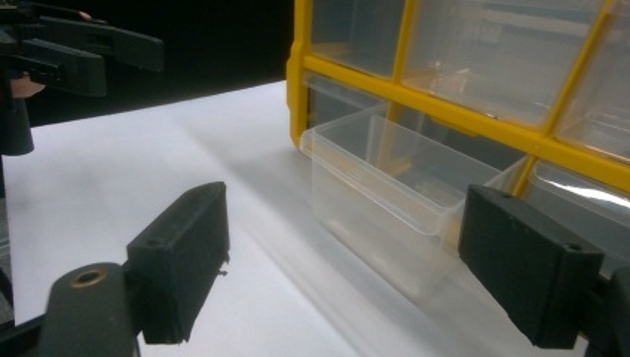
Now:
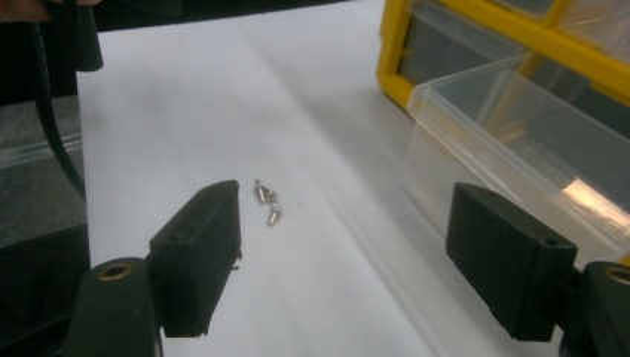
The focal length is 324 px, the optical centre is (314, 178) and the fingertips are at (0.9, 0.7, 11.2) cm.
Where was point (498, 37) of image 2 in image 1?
[368, 95]
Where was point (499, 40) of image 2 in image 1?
[369, 97]
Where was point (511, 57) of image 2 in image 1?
[376, 106]
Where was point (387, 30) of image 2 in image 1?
[292, 100]
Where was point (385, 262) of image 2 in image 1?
[311, 285]
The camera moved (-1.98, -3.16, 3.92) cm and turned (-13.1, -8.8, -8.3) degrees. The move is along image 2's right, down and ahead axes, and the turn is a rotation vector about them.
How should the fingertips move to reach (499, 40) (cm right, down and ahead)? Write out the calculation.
In image 1: (369, 97)
Lens distortion: small
With the camera's turn undone = (369, 97) rotated by (13.1, 8.8, 8.3) degrees = (448, 21)
Shift in x = 448 − 499 = -51 px
Pixels from centre = 448 − 314 = 134 px
Depth = (focal length × move right − pixels from centre × move ahead) ÷ shift = (324 × (-1.98) − 134 × 3.92) ÷ (-51) = (-641.52 − 525.28) ÷ (-51) = -1166.8 ÷ (-51) = 22.9 cm
Right of the camera ≈ 13.3 cm
Down from the camera ≈ -9.8 cm
Offset = (right, down, depth) − fingertips = (13.3, -9.8, 22.9) − (0.9, 0.7, 11.2) = (12.4, -10.5, 11.7) cm
Between the fingers? no
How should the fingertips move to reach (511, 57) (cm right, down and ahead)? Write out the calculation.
In image 1: (376, 106)
Lens distortion: small
With the camera's turn undone = (376, 106) rotated by (13.1, 8.8, 8.3) degrees = (454, 32)
Shift in x = 454 − 511 = -57 px
Pixels from centre = 454 − 314 = 140 px
Depth = (focal length × move right − pixels from centre × move ahead) ÷ shift = (324 × (-1.98) − 140 × 3.92) ÷ (-57) = (-641.52 − 548.8) ÷ (-57) = -1190.32 ÷ (-57) = 20.9 cm
Right of the camera ≈ 12.9 cm
Down from the camera ≈ -7.9 cm
Offset = (right, down, depth) − fingertips = (12.9, -7.9, 20.9) − (0.9, 0.7, 11.2) = (12.0, -8.6, 9.7) cm
Between the fingers? no
